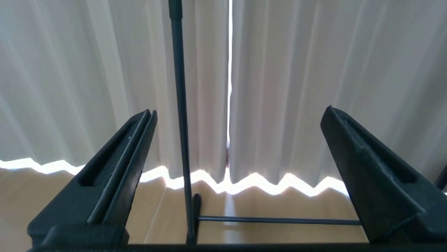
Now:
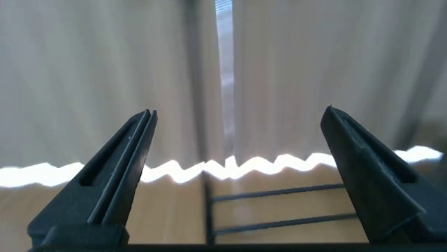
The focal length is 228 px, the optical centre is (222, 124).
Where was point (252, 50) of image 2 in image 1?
[261, 54]
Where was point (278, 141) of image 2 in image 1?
[283, 159]
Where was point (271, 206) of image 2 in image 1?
[265, 234]
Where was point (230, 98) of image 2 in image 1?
[231, 106]
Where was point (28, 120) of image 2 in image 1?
[19, 107]
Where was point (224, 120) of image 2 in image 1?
[223, 129]
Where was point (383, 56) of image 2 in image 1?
[423, 74]
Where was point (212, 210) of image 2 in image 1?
[199, 229]
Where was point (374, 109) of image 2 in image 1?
[403, 136]
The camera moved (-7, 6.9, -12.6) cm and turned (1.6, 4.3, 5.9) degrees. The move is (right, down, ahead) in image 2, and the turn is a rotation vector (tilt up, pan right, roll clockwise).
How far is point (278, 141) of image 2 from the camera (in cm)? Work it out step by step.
Match in image 1: (283, 159)
Lens distortion: small
Without the rotation = (283, 159) rotated by (-1.6, -4.3, -5.9) degrees = (269, 159)
Parallax in y = 159 - 141 = 18 px
Pixels from centre = 159 - 124 = 35 px
Depth = (focal length * move down - pixels from centre * move ahead) / parallax = (228 * 6.9 - 35 * (-12.6)) / 18 = (1573.2 - (-441)) / 18 = 2014.2 / 18 = 111.9 cm
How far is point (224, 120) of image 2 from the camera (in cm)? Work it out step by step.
Match in image 1: (223, 129)
Lens distortion: small
Without the rotation = (223, 129) rotated by (-1.6, -4.3, -5.9) degrees = (207, 136)
Parallax in x = 207 - 224 = -17 px
Pixels from centre = 207 - 222 = -15 px
Depth = (focal length * move right - pixels from centre * move ahead) / parallax = (228 * (-7) - (-15) * (-12.6)) / (-17) = (-1596 - 189) / (-17) = -1785 / (-17) = 105.0 cm
